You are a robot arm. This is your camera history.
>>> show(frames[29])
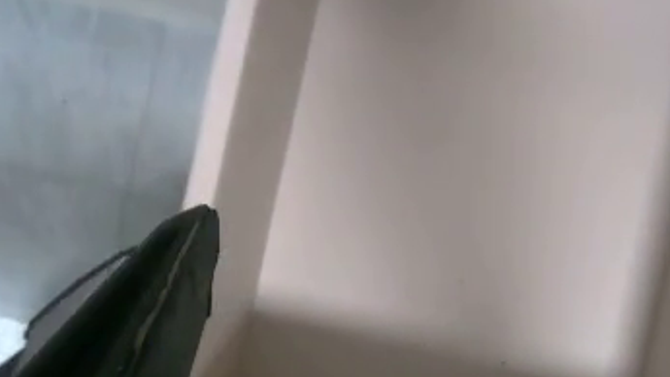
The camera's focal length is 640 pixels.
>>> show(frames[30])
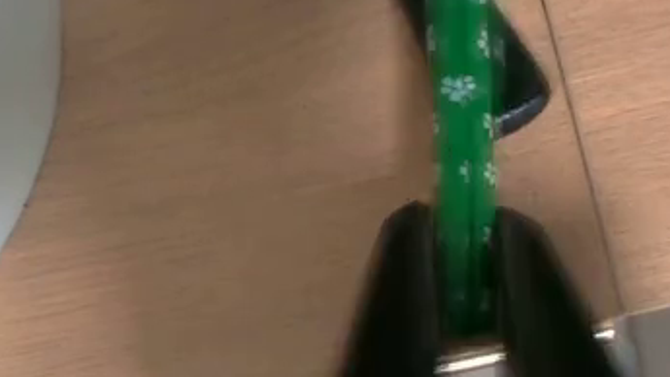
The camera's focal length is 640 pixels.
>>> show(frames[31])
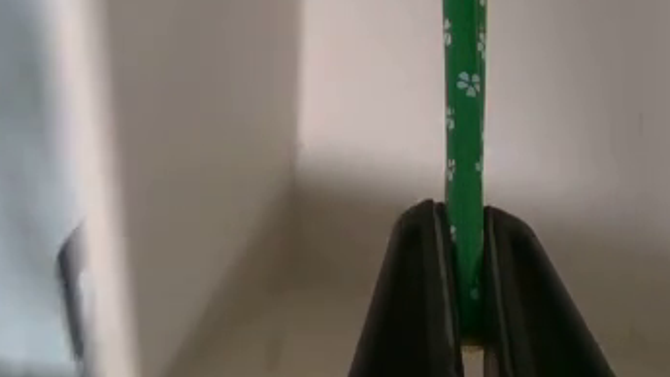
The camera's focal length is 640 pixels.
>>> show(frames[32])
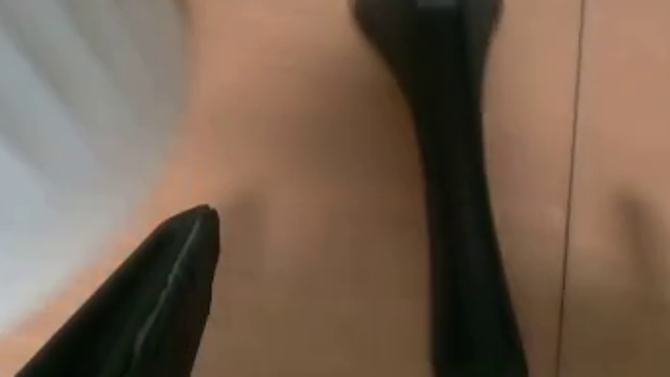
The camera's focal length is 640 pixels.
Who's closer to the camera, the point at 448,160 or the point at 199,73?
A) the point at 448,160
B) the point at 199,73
A) the point at 448,160
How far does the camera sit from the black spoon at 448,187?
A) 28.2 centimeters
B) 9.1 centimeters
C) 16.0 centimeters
C) 16.0 centimeters
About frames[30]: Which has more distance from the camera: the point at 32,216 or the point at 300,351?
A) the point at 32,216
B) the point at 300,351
A) the point at 32,216
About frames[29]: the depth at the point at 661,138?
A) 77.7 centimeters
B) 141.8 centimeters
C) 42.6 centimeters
C) 42.6 centimeters
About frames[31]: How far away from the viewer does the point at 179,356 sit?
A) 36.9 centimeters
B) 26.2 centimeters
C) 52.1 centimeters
B) 26.2 centimeters
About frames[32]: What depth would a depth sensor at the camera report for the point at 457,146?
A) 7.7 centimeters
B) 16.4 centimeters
B) 16.4 centimeters
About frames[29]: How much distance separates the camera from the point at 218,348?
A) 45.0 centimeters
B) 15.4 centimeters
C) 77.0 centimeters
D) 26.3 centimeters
A) 45.0 centimeters
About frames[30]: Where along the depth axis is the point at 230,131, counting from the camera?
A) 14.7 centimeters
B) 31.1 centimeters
A) 14.7 centimeters
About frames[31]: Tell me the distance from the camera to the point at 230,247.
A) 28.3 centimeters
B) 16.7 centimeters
A) 28.3 centimeters
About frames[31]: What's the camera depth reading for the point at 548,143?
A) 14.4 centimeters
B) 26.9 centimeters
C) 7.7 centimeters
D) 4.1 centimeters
B) 26.9 centimeters
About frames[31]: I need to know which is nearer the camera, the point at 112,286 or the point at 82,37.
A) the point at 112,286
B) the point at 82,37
B) the point at 82,37
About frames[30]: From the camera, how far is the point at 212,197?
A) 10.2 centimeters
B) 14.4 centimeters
B) 14.4 centimeters
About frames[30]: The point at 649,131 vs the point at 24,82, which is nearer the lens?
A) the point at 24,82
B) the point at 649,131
B) the point at 649,131
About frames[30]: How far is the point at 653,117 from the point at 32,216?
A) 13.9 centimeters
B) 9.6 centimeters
A) 13.9 centimeters
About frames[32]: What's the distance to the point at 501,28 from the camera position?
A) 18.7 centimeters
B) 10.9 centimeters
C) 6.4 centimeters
A) 18.7 centimeters
